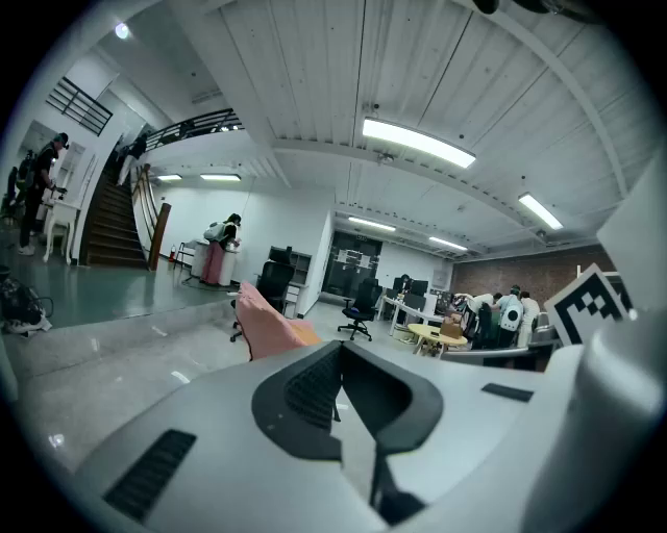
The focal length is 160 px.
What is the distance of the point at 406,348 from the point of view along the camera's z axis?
259.0 cm

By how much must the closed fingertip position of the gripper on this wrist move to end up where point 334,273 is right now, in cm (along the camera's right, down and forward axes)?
(-6.4, 14.5, 493.2)

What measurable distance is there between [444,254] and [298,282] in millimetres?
5022

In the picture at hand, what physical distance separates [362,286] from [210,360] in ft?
8.972

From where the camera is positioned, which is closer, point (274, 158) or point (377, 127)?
point (377, 127)

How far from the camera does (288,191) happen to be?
10.592 ft

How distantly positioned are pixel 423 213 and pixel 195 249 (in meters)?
5.148

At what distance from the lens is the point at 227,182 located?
10.758 ft

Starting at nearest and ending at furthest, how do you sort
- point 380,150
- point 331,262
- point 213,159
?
1. point 380,150
2. point 213,159
3. point 331,262

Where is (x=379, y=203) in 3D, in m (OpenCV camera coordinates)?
(1.021, -1.479, 3.433)

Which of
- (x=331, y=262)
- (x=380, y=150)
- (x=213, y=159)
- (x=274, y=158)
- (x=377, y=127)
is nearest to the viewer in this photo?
(x=377, y=127)

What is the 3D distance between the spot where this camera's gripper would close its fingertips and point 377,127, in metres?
1.743

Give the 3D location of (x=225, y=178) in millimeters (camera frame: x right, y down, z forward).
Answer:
(-2367, -1913, 2720)

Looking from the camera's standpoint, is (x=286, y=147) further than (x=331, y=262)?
No

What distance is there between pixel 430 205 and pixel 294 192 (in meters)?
2.940

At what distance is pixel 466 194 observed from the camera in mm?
1873

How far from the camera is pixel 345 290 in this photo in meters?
5.010

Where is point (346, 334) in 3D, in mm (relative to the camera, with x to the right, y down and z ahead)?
(196, 1238, 2741)

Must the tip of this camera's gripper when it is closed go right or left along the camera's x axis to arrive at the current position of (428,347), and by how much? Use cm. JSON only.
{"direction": "right", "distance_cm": 100.6}

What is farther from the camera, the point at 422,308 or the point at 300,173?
the point at 300,173

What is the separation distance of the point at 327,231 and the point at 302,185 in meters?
1.206

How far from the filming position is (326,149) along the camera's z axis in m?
1.928

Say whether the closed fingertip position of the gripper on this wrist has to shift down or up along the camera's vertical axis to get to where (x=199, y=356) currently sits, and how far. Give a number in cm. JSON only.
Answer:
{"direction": "down", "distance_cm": 80.3}

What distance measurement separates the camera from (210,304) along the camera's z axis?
173.1 centimetres

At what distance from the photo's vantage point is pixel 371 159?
1912mm

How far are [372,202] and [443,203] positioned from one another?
1.540 m

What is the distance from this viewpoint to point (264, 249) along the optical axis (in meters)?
3.134
